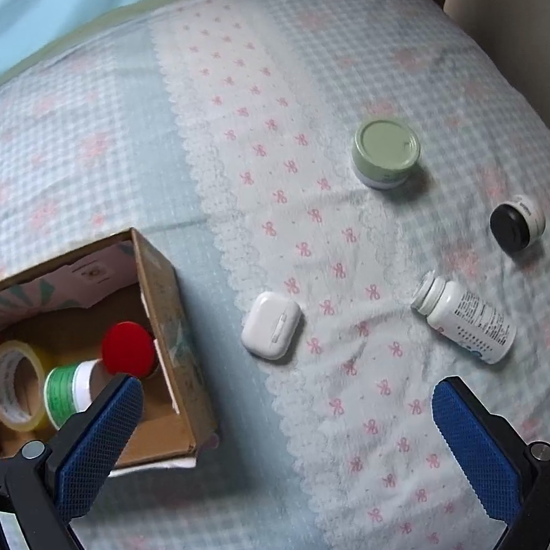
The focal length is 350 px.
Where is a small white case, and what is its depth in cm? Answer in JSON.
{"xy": [272, 322], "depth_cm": 29.6}
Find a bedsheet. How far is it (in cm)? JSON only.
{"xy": [200, 120], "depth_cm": 35.7}
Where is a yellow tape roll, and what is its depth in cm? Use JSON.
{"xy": [4, 362], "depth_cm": 26.7}
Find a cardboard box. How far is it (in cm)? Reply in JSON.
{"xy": [60, 307], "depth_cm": 29.5}
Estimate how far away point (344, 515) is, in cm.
26.3
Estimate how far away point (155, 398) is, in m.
0.289
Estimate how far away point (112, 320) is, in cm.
30.5
